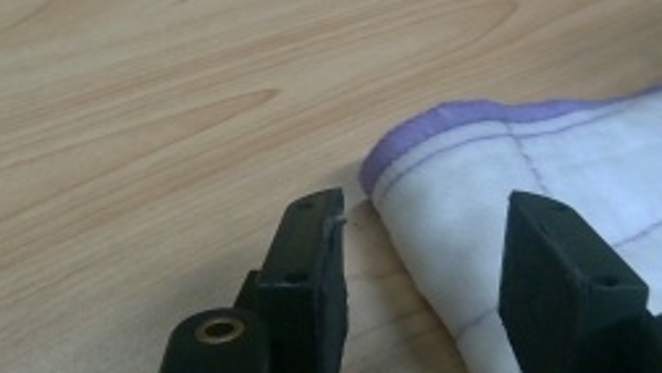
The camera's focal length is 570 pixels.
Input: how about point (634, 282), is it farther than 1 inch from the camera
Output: yes
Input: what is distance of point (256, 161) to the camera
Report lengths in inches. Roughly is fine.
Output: Depth: 6 inches.
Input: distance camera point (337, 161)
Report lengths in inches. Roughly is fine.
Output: Around 6 inches.
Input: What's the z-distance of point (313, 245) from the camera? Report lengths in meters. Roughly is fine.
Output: About 0.08 meters.
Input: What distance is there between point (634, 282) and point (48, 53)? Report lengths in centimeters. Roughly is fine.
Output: Estimated: 16 centimeters.
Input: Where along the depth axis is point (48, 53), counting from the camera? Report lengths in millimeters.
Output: Maybe 169 millimeters.
